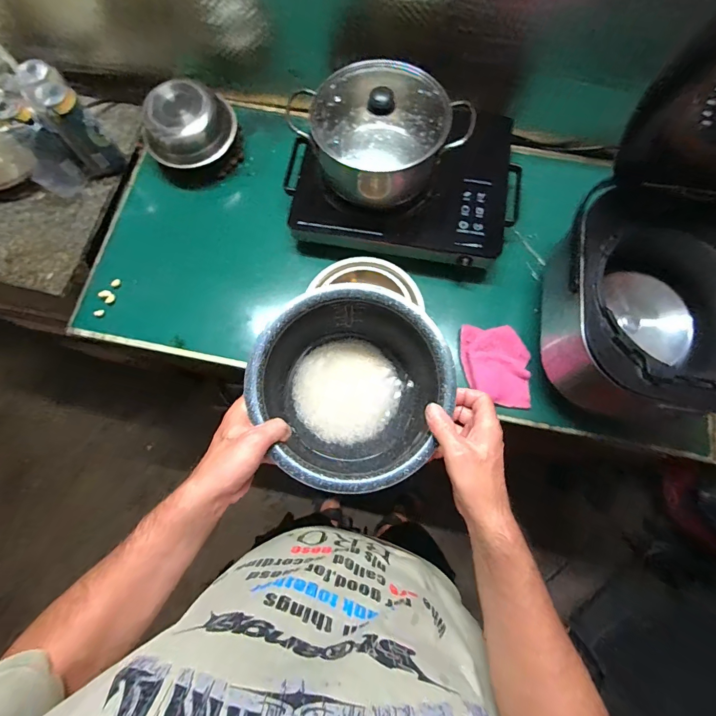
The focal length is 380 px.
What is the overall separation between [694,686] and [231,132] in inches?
72.18

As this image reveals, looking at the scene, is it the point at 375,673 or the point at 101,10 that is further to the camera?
the point at 101,10

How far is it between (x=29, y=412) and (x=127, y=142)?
4.766 ft

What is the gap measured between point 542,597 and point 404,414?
248mm

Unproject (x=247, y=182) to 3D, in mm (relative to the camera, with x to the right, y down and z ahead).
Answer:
(-257, -410, 888)

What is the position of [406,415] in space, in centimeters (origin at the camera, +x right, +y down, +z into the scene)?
(6.6, 7.9, 52.1)

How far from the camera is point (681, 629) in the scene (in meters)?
1.186

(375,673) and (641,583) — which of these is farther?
(641,583)

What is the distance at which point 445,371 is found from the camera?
43.0 cm

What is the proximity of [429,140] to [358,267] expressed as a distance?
0.230 meters

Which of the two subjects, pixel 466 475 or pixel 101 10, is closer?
pixel 466 475

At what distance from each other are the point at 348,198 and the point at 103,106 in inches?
26.80

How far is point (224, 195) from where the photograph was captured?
2.897 feet

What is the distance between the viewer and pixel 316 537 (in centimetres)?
45.8

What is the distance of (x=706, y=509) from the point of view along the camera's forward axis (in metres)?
1.240

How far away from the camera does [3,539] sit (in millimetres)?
1487

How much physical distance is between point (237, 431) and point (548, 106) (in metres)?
0.837

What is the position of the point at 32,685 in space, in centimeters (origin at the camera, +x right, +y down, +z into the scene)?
(-26.2, 26.4, 30.6)

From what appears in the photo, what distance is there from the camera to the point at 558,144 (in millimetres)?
782

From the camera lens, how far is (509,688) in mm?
346

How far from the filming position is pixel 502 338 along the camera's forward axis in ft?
2.240

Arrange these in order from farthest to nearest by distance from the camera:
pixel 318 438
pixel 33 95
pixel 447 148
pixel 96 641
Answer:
pixel 33 95
pixel 447 148
pixel 318 438
pixel 96 641

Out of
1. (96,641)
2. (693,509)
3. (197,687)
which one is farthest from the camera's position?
(693,509)
